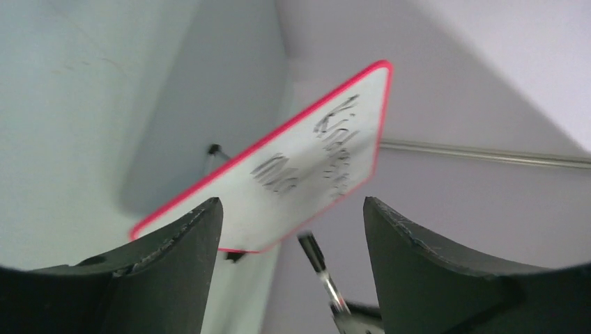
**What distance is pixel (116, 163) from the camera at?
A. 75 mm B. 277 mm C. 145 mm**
B.

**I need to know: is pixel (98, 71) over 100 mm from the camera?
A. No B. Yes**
B.

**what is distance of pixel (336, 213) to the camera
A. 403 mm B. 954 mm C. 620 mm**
B.

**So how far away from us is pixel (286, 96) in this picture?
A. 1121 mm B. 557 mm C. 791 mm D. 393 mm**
C.

